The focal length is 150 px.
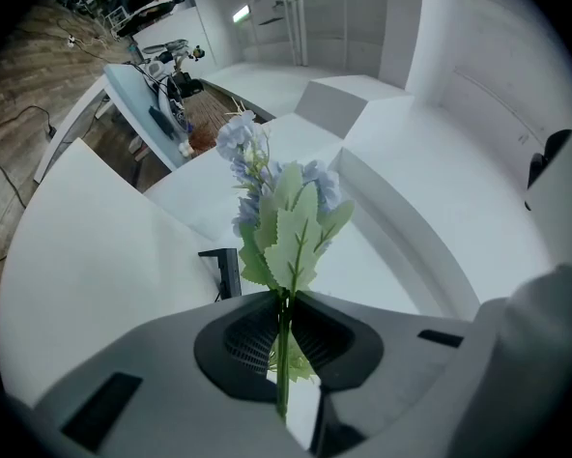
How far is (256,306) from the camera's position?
3.18 inches

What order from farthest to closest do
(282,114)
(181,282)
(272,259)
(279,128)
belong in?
(282,114) > (279,128) > (181,282) > (272,259)

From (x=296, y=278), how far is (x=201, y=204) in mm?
517

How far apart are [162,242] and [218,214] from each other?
23.9 centimetres

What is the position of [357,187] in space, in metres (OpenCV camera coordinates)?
(0.350, -0.197, 0.652)

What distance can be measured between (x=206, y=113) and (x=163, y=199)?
162.9 centimetres

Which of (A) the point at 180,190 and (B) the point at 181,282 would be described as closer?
(B) the point at 181,282

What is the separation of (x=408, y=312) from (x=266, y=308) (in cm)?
64.4

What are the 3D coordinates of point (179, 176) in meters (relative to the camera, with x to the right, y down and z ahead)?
(-0.521, -0.252, 0.591)

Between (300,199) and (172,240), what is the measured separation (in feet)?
1.341

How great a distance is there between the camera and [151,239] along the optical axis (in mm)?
263

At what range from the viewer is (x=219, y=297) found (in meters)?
0.417

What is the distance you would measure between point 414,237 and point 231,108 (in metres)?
2.010

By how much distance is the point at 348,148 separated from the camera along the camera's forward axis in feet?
1.862

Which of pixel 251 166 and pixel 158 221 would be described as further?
pixel 158 221

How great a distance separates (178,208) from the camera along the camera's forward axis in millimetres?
499

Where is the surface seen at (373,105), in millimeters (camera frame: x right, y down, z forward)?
(384, -529, 457)

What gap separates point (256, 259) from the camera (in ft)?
0.348

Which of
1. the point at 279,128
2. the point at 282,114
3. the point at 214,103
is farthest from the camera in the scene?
the point at 214,103

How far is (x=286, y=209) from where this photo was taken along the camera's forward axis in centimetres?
9.9

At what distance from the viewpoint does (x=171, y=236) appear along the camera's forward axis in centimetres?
34.7

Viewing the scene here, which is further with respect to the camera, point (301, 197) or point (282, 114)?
point (282, 114)

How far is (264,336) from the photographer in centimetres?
8.8
